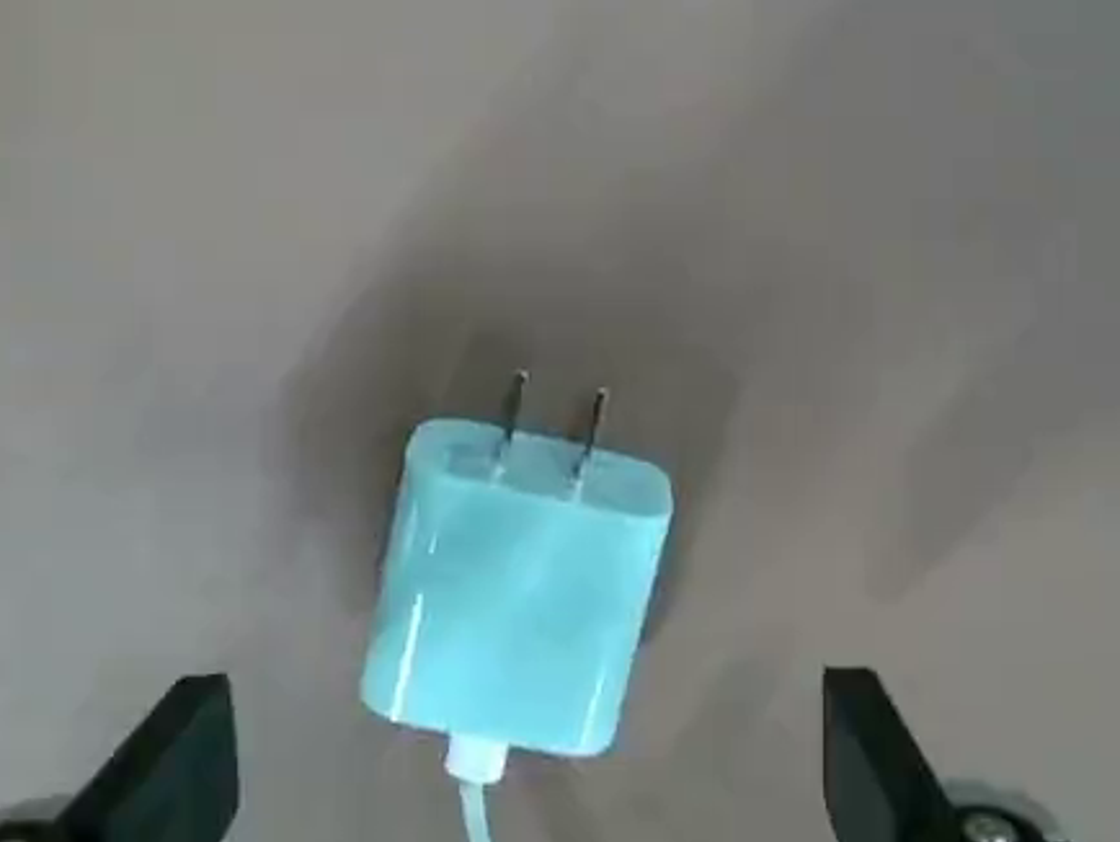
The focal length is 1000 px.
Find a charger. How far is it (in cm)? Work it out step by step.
Pixel: (527, 535)
Endpoints: (375, 619), (625, 684)
Size in the image = √((625 − 375)² + (684 − 619)²) = 258 px
Real size ≈ 4.0 cm
Distance = focal length × real size / size in the image = 1000 × 4.0 / 258 = 15.5 cm
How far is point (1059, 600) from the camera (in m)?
0.182
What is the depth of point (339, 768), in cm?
18.8
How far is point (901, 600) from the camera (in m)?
0.181
